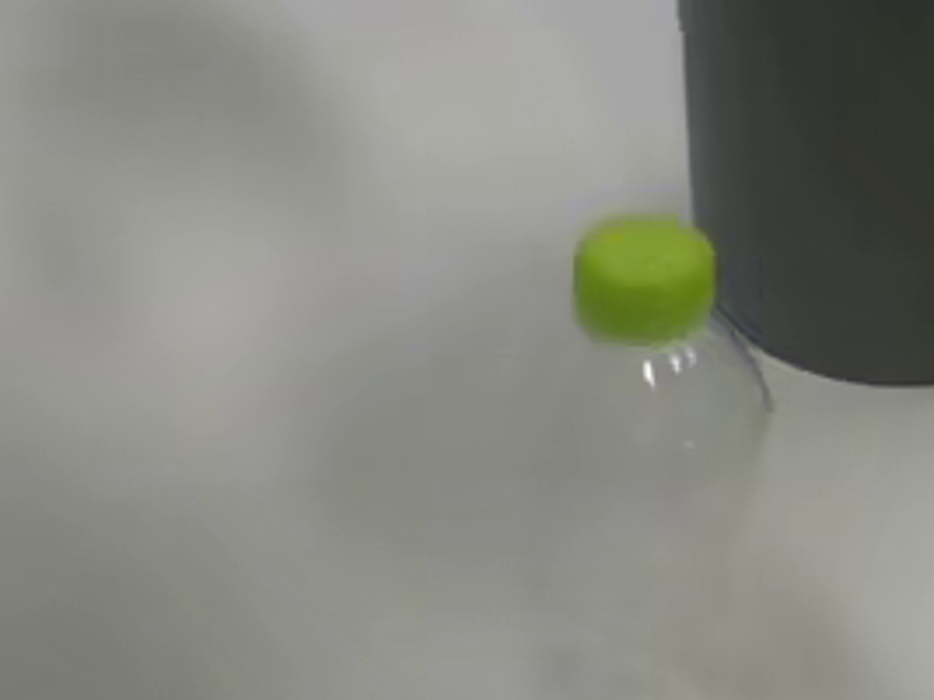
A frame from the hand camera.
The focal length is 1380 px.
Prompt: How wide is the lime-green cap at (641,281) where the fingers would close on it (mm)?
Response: Maybe 31 millimetres.

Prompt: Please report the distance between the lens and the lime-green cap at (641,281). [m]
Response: It's roughly 0.300 metres from the lens.

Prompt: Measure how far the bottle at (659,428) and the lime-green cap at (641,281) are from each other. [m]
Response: It comes to 0.037 metres.

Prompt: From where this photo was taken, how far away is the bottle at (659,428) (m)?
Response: It's roughly 0.318 metres from the lens.

